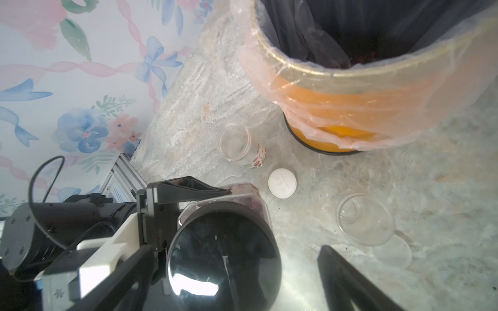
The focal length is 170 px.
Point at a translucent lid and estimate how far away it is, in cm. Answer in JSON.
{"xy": [392, 251], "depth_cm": 30.8}
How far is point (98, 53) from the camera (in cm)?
48.8
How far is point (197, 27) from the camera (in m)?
0.652
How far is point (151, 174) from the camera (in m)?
0.584
